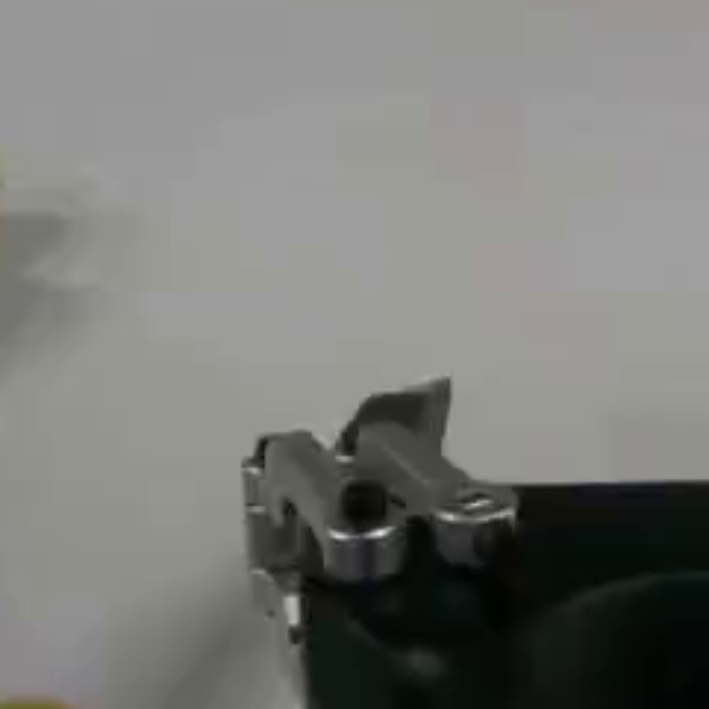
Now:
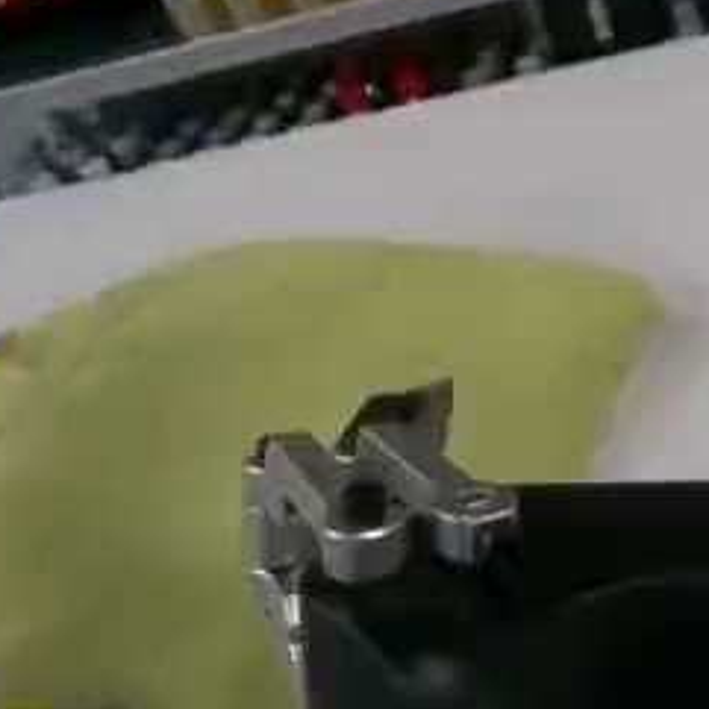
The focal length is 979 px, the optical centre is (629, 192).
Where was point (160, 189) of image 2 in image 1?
out of view
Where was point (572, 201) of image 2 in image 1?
[382, 41]
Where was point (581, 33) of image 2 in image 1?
out of view
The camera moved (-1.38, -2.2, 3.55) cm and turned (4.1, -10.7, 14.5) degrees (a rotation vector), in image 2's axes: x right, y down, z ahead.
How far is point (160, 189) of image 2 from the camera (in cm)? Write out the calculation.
Same point in image 1: out of view, so can't triangulate
Estimated depth ≈ 59.6 cm
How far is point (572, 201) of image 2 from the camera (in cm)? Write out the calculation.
Same point in image 1: (382, 41)
Lens distortion: small
Corrected for the turn = (382, 41) rotated by (-4.1, 10.7, -14.5) degrees = (549, 157)
Parallax in y = 157 - 201 = -44 px
Pixels from centre = 157 - 192 = -35 px
Depth = (focal length * move down - pixels from centre * move ahead) / parallax = (979 * (-2.2) - (-35) * 3.55) / (-44) = (-2153.8 - (-124.25)) / (-44) = -2029.55 / (-44) = 46.1 cm
